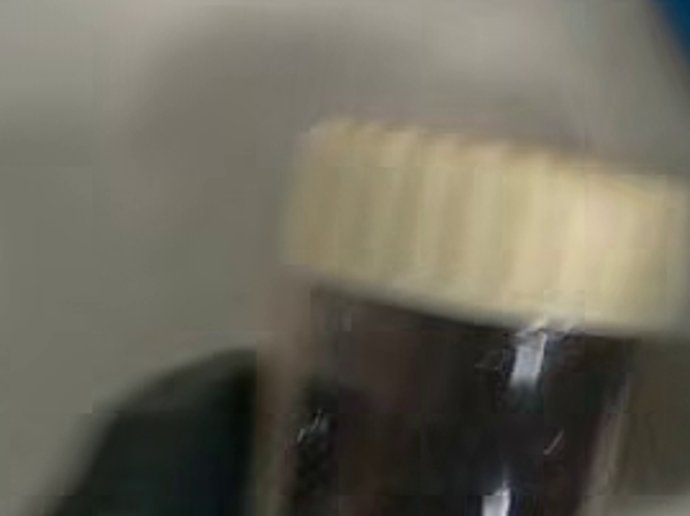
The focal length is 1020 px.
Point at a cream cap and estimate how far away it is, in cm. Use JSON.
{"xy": [475, 227], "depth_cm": 8.1}
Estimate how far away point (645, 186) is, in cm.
8.4
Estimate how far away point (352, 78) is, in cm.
10.1
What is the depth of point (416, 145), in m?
0.082
